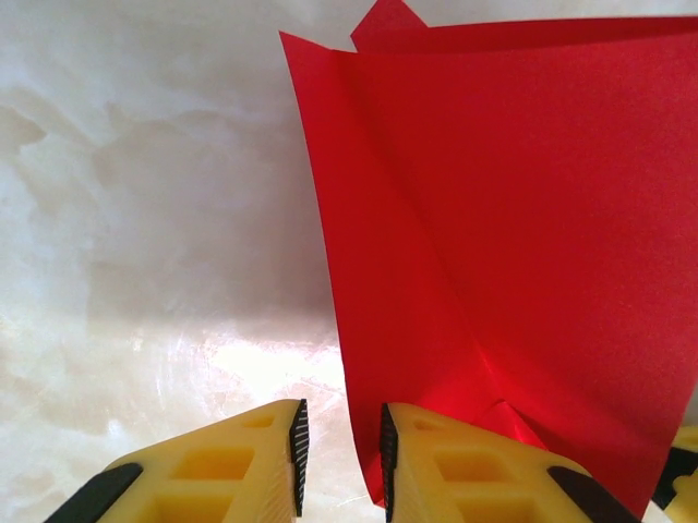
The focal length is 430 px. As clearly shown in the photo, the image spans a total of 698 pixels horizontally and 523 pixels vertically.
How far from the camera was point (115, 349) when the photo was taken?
11.8 centimetres

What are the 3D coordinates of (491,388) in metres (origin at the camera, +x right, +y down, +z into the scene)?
(0.041, 0.034, 0.118)

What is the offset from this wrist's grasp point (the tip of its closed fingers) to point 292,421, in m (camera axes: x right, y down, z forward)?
(-0.010, -0.005, -0.014)

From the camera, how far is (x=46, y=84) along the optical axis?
9.9 centimetres

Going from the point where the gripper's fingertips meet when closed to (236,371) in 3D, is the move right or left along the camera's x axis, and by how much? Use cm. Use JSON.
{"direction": "left", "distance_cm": 3.1}

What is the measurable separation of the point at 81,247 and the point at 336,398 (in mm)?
81

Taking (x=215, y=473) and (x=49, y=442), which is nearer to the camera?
(x=215, y=473)

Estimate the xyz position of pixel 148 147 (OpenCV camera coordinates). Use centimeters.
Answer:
(-4.7, -2.9, 10.4)

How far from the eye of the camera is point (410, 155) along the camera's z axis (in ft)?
0.326

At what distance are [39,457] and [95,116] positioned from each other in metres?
0.101

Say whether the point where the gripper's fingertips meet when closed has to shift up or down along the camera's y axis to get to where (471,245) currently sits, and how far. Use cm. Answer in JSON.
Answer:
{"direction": "up", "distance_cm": 3.9}

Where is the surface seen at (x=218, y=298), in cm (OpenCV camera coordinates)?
(-3.3, 0.9, 11.6)

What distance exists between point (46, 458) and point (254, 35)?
0.133m

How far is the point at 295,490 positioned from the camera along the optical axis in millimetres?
86

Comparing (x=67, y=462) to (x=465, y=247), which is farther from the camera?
(x=67, y=462)

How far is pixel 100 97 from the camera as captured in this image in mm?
101

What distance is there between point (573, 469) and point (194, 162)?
3.93 inches

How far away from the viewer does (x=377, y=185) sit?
10.3 cm

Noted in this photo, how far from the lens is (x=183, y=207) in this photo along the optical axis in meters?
0.109

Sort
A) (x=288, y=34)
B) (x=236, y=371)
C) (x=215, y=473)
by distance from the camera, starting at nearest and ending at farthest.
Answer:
1. (x=215, y=473)
2. (x=288, y=34)
3. (x=236, y=371)

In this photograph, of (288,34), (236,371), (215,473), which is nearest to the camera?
(215,473)

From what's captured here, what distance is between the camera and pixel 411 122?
9.6 centimetres

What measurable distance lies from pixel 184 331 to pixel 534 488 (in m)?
0.092

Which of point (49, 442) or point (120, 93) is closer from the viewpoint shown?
point (120, 93)

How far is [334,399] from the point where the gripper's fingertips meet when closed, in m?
0.033

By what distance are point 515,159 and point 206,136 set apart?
0.233 feet

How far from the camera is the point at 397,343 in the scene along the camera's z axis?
106mm
